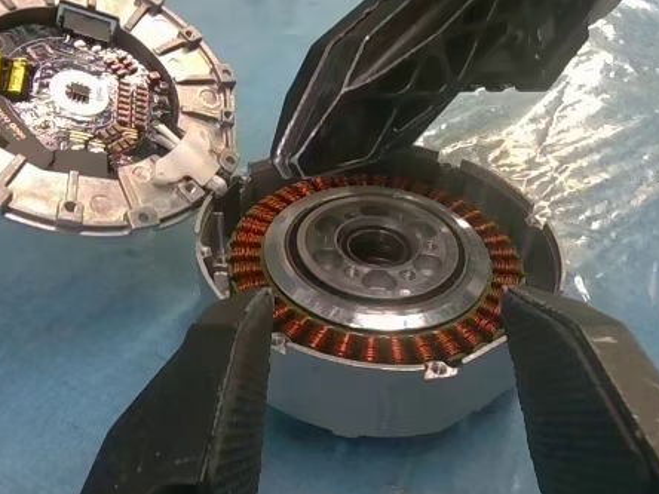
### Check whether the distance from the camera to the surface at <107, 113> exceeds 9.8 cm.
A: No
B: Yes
B

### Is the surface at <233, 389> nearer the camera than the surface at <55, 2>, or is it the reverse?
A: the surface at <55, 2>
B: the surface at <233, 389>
B

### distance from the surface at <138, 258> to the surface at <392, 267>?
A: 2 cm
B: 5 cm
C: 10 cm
C

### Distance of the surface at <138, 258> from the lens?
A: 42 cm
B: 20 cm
B

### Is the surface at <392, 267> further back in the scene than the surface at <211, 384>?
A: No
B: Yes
B

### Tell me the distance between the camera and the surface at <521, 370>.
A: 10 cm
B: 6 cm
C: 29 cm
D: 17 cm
A

